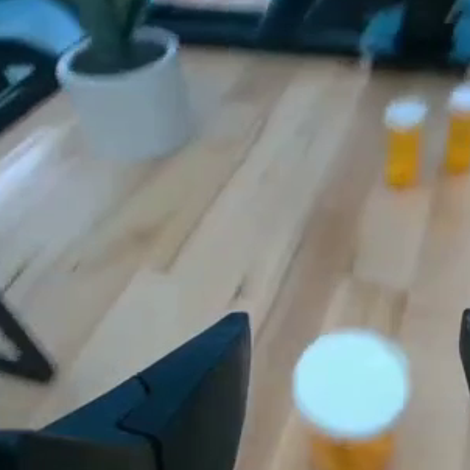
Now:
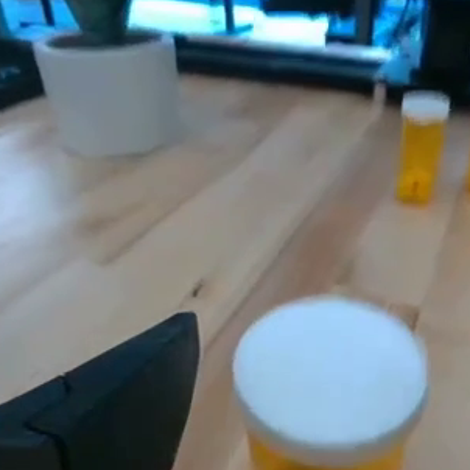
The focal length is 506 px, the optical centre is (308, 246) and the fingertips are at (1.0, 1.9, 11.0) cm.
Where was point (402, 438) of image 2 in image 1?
[393, 425]
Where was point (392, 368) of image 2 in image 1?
[384, 381]
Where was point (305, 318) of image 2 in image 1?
[331, 348]
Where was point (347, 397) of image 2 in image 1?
[359, 402]
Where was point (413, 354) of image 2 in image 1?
[397, 370]
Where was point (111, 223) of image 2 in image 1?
[157, 231]
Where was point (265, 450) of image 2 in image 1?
[312, 430]
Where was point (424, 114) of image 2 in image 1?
[404, 120]
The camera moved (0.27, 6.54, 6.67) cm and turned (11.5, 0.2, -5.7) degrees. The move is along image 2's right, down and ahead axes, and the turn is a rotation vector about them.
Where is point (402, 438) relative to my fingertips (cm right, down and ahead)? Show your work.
Same point in image 1: (393, 425)
Lens distortion: small
Corrected for the turn = (393, 425) rotated by (-11.5, -0.2, 5.7) degrees = (374, 558)
Parallax in y = 558 - 438 = 120 px
Pixels from centre = 558 - 246 = 312 px
Depth = (focal length * move down - pixels from centre * move ahead) / parallax = (506 * 6.54 - 312 * 6.67) / 120 = (3309.24 - 2081.04) / 120 = 1228.2 / 120 = 10.2 cm
Right of the camera = (x - centre x) * depth / focal length = (402 - 308) * 10.2 / 506 = 1.9 cm
Down from the camera = (y - centre y) * depth / focal length = (438 - 246) * 10.2 / 506 = 3.9 cm
Offset = (right, down, depth) - fingertips = (1.9, 3.9, 10.2) - (1.0, 1.9, 11.0) = (0.9, 2.0, -0.8) cm
Would the fingertips close on that exact spot? maybe
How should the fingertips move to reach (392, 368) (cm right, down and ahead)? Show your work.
Same point in image 1: (384, 381)
Lens distortion: small
Corrected for the turn = (384, 381) rotated by (-11.5, -0.2, 5.7) degrees = (368, 505)
Parallax in y = 505 - 368 = 137 px
Pixels from centre = 505 - 246 = 259 px
Depth = (focal length * move down - pixels from centre * move ahead) / parallax = (506 * 6.54 - 259 * 6.67) / 137 = (3309.24 - 1727.53) / 137 = 1581.71 / 137 = 11.5 cm
Right of the camera = (x - centre x) * depth / focal length = (392 - 308) * 11.5 / 506 = 1.9 cm
Down from the camera = (y - centre y) * depth / focal length = (368 - 246) * 11.5 / 506 = 2.8 cm
Offset = (right, down, depth) - fingertips = (1.9, 2.8, 11.5) - (1.0, 1.9, 11.0) = (0.9, 0.9, 0.5) cm
Would the fingertips close on that exact spot? maybe
